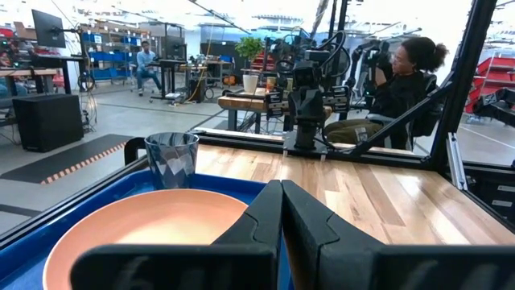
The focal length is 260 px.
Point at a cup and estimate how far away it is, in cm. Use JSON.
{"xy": [172, 147], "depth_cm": 41.9}
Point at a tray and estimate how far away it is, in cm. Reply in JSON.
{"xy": [26, 254], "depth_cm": 31.6}
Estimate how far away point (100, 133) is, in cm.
350.5
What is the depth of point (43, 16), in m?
3.26
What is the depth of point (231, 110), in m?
1.95
